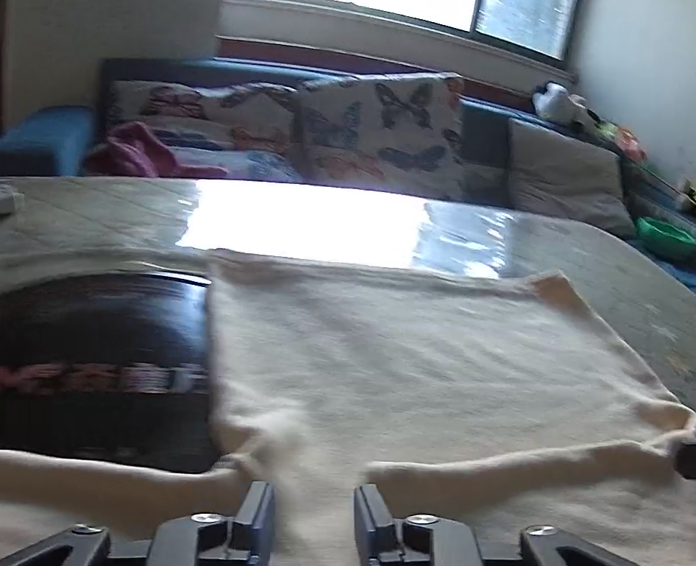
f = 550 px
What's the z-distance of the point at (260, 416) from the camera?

Close to 0.230 m.

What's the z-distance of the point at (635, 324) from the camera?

Close to 0.442 m.

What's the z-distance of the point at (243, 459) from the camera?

Close to 0.192 m.

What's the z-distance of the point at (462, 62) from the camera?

Close to 2.802 m.

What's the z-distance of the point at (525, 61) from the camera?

Close to 2.908 m.

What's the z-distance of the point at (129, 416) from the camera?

Close to 0.229 m.

